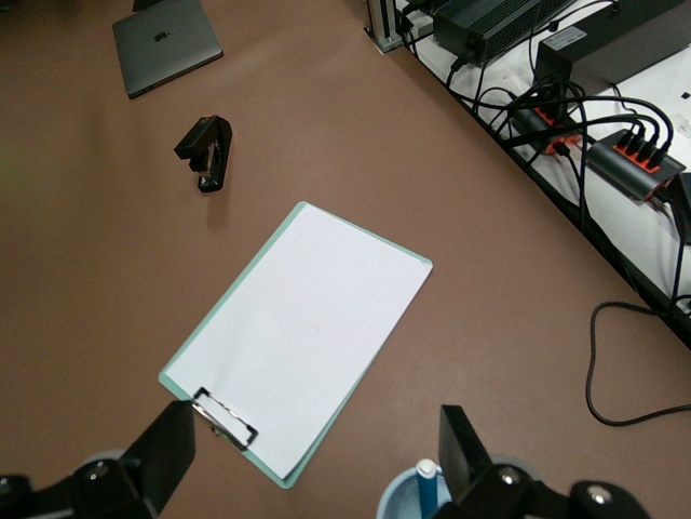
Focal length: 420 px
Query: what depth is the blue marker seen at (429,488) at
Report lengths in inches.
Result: 12.4 in
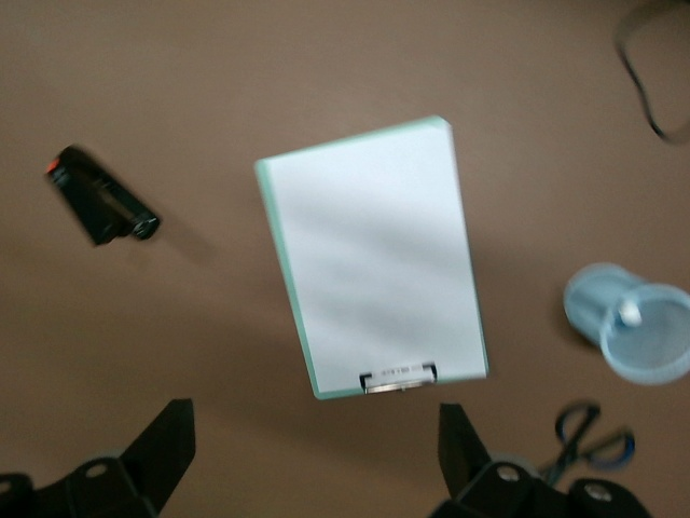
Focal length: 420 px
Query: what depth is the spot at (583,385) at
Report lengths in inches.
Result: 19.6 in
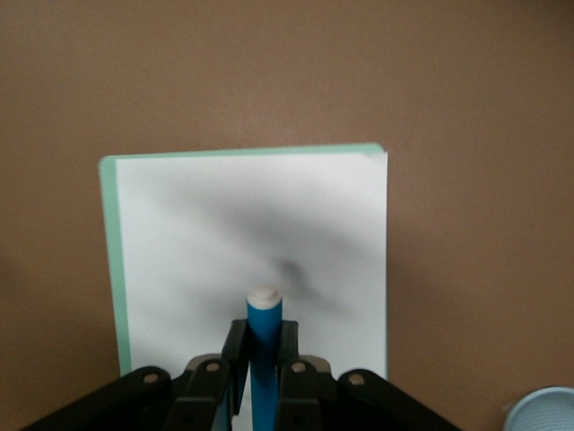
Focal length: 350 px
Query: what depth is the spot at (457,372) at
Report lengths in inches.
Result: 11.1 in
